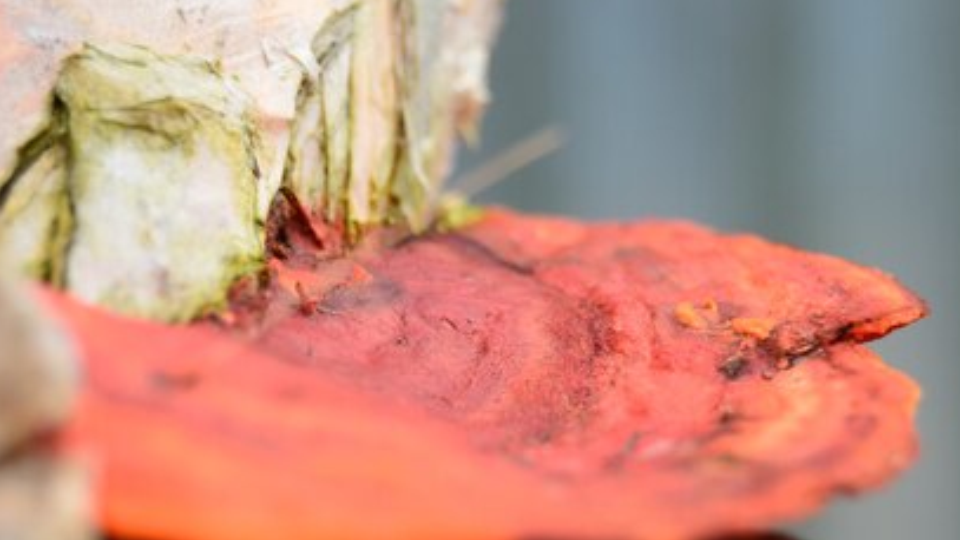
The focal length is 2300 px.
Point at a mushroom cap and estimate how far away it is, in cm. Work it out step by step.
Location: (470, 439)
Endpoints: (102, 517), (923, 312)
Size in the image = sqrt((923 - 102)^2 + (517 - 312)^2) = 846 px
Actual size ≈ 6.2 cm
Distance = focal length * actual size / size in the image = 2300 * 6.2 / 846 = 16.9 cm
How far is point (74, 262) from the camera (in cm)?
18.4
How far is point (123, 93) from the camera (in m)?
0.196
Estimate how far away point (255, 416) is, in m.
0.156
